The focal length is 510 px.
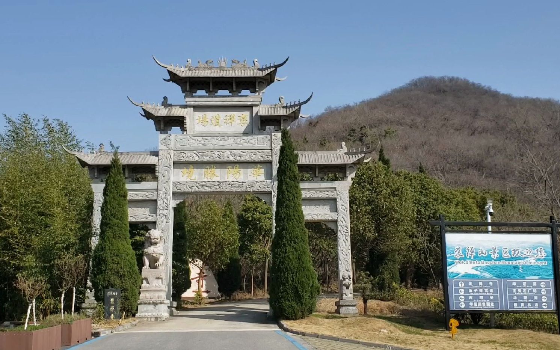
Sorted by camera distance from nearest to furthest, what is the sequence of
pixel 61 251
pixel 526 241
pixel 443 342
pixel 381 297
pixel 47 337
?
pixel 47 337 → pixel 443 342 → pixel 526 241 → pixel 61 251 → pixel 381 297

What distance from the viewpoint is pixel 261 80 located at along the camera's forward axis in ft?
54.1

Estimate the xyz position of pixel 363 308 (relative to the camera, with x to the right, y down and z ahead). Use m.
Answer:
(2.64, 4.20, 15.99)

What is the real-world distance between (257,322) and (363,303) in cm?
465

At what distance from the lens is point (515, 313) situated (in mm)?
11672

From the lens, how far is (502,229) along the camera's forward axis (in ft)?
75.5

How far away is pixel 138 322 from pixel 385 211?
10962 mm

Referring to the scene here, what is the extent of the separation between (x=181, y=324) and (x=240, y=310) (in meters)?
4.68

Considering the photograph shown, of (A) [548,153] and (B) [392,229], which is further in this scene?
(A) [548,153]

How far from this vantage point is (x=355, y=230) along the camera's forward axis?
2048cm

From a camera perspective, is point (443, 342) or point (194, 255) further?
point (194, 255)

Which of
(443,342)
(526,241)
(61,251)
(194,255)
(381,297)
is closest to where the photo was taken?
(443,342)

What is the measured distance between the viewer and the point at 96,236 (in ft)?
49.5

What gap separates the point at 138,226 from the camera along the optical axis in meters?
18.8

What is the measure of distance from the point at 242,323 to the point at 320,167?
5475mm

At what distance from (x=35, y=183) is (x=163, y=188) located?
3590mm

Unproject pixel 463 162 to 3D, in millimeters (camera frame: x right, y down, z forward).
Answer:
(22284, -1484, 61750)

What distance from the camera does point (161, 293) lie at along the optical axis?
46.5ft

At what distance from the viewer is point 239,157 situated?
15.5 meters

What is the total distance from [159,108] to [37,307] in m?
6.73

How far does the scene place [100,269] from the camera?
13719 millimetres

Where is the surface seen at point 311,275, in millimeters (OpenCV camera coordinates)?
(810, 2581, 13047)

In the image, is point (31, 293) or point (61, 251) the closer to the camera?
point (31, 293)
